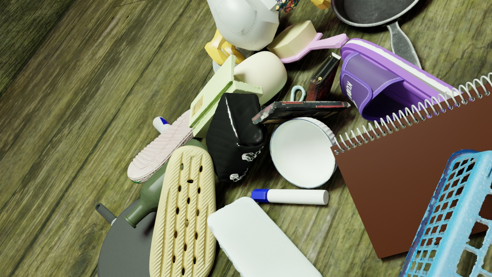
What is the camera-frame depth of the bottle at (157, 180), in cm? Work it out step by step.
Edge pixels: (196, 139), (128, 223)
Real size across the view ~ 21.7 cm
Size in the image = sqrt((196 - 128)**2 + (223 - 139)**2) = 108 px
Focal length ~ 350 px
Depth = focal length * real size / size in the image = 350 * 21.7 / 108 = 70.3 cm
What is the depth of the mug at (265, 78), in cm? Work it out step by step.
Edge pixels: (247, 58), (279, 91)
Real size across the view ~ 9.9 cm
Size in the image = sqrt((279 - 247)**2 + (91 - 58)**2) = 46 px
Depth = focal length * real size / size in the image = 350 * 9.9 / 46 = 75.3 cm
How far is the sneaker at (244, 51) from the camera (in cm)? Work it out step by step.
Edge pixels: (212, 64), (281, 14)
Real size across the view ~ 20.7 cm
Size in the image = sqrt((281 - 212)**2 + (64 - 14)**2) = 85 px
Depth = focal length * real size / size in the image = 350 * 20.7 / 85 = 85.2 cm
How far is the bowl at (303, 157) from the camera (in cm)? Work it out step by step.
Edge pixels: (304, 117), (304, 188)
Real size across the view ~ 11.8 cm
Size in the image = 188 - 117 = 71 px
Depth = focal length * real size / size in the image = 350 * 11.8 / 71 = 58.2 cm
